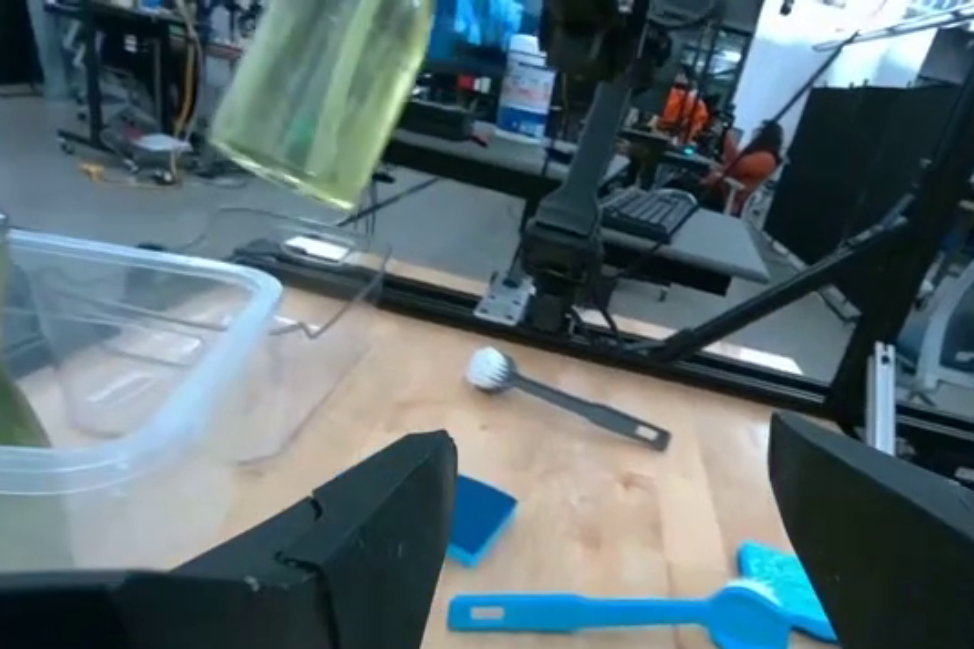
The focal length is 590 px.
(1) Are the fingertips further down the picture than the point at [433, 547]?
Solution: Nope
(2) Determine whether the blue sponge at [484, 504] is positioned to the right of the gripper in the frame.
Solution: Nope
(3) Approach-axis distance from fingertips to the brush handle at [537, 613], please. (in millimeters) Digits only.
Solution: 158
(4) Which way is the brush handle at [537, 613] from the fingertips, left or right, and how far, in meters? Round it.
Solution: 0.02 to the left
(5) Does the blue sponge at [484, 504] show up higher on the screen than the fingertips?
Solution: Nope
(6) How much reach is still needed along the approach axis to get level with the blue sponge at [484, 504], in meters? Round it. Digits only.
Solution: 0.24
